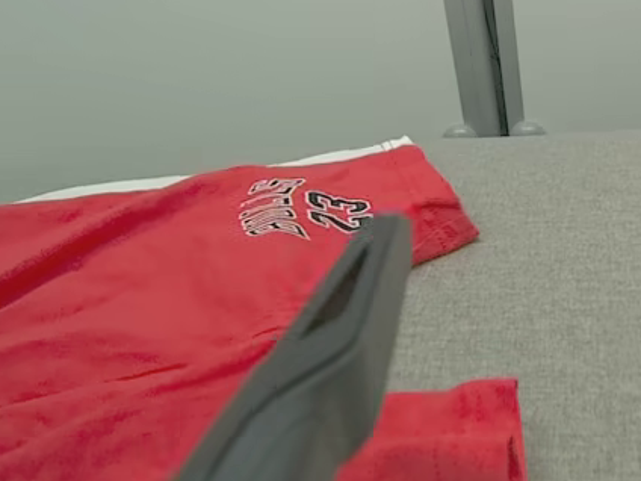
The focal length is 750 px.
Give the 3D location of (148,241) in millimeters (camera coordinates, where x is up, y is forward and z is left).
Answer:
(1, 377, 74)

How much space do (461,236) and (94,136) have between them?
684 millimetres

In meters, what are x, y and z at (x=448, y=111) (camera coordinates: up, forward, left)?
(0.136, 0.770, -0.127)

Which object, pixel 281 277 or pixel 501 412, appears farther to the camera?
pixel 281 277

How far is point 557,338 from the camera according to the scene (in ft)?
0.881

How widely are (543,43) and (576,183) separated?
0.374 m

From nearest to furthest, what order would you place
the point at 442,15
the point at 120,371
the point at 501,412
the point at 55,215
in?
the point at 501,412 < the point at 120,371 < the point at 55,215 < the point at 442,15

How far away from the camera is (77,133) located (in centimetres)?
94.2

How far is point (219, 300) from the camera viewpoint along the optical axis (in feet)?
1.056

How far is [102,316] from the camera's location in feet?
1.079

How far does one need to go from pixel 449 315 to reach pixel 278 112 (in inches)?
22.60

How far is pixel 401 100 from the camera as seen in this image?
0.781 metres

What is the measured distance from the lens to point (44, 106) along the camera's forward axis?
0.936m

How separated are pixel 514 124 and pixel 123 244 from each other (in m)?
0.486

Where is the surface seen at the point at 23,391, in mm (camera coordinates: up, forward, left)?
(-51, 303, 99)

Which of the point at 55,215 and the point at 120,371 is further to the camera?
the point at 55,215

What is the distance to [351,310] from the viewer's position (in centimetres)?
9.2

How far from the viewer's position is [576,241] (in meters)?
0.319

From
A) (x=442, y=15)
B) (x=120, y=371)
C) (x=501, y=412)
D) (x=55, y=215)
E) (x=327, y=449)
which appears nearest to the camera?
(x=327, y=449)

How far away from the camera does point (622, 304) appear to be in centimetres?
27.3

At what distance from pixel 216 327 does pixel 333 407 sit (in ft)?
0.752

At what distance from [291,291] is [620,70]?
50.9 cm
